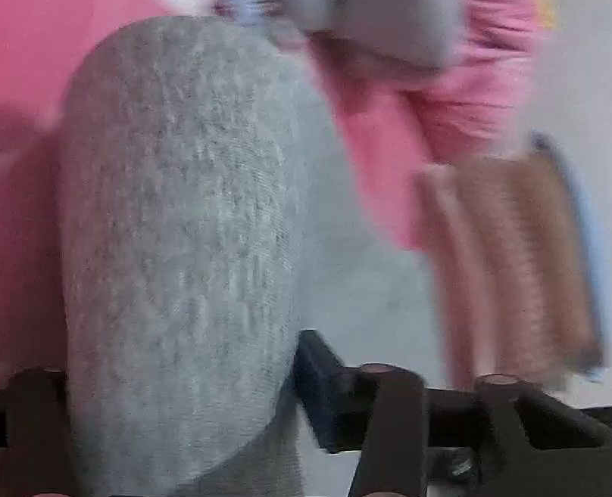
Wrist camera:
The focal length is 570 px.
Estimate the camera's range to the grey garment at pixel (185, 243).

0.112 metres

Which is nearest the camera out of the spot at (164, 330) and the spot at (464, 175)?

the spot at (164, 330)

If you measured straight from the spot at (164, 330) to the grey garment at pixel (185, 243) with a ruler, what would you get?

0.018 metres

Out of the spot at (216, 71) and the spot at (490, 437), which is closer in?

the spot at (490, 437)

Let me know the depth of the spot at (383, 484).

0.069 metres

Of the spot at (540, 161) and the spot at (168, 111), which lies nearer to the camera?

the spot at (168, 111)

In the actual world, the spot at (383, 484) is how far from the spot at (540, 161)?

0.635 metres

